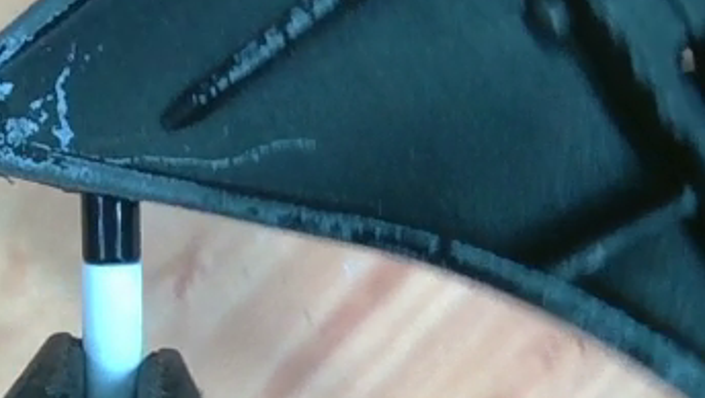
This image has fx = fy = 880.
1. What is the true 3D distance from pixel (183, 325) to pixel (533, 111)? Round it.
18 cm
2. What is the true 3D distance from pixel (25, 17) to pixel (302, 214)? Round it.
5 cm
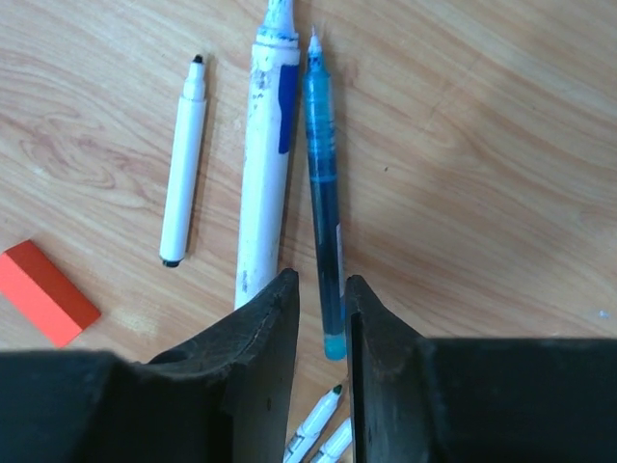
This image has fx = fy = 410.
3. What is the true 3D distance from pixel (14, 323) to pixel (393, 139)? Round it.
23 cm
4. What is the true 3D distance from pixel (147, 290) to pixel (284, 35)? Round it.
13 cm
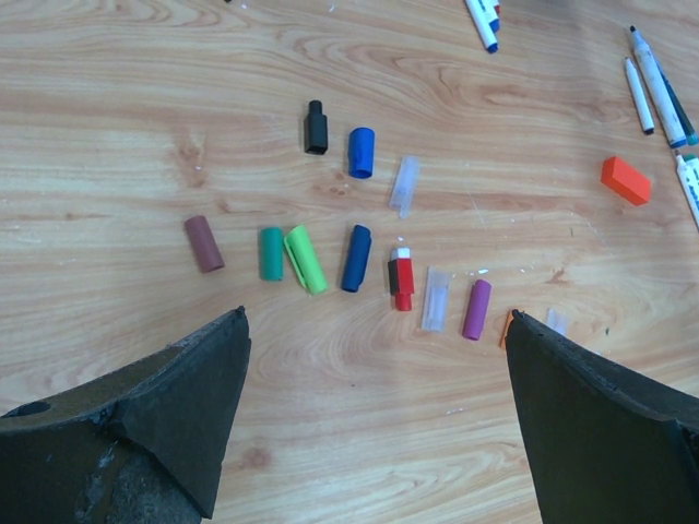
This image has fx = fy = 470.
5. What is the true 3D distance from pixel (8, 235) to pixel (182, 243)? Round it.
8 cm
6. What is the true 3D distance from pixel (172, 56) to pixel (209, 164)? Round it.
7 cm
